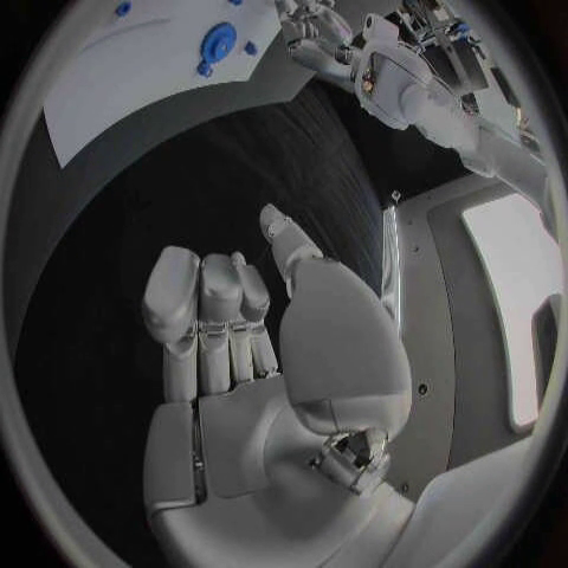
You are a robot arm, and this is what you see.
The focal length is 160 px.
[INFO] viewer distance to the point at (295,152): 101.2cm
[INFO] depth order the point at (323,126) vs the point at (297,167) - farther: The point at (323,126)
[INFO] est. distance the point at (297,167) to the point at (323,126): 96.2cm
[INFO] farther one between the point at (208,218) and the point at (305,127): The point at (305,127)
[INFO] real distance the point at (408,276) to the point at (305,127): 185.9cm
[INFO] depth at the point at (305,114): 122.4cm
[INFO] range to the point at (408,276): 168.1cm
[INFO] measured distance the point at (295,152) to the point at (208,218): 81.0cm
